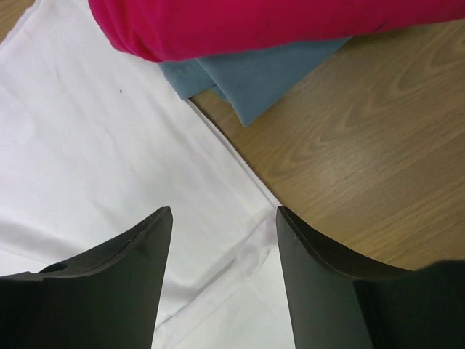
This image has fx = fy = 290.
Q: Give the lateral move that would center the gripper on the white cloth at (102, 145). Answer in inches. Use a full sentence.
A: The arm's lateral step to align the jaws with the white cloth at (102, 145) is 4.1 inches to the left.
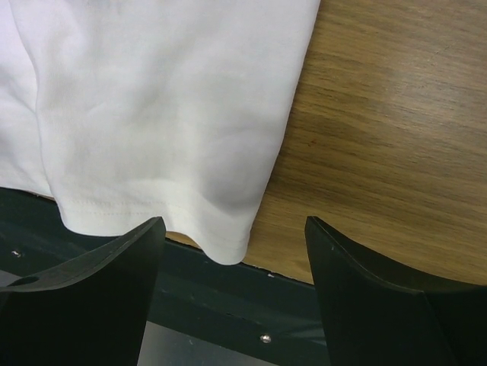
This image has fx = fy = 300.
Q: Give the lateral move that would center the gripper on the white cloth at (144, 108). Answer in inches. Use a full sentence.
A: The arm's lateral step to align the jaws with the white cloth at (144, 108) is 1.8 inches to the left.
